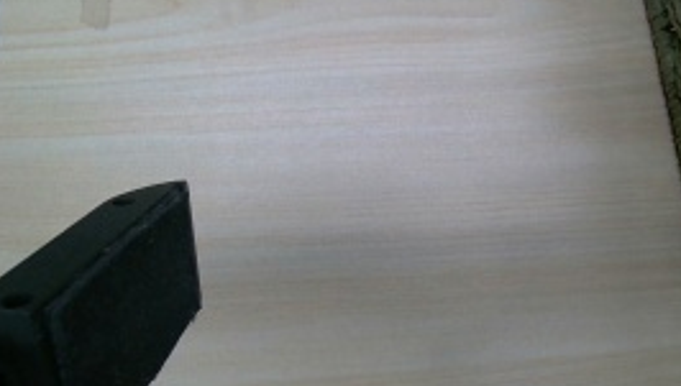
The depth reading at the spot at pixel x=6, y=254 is 7.4 inches.
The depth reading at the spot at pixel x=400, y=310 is 7.2 inches.
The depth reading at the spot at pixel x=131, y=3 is 8.4 inches.
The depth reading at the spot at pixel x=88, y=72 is 8.1 inches.
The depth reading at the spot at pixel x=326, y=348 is 7.0 inches.
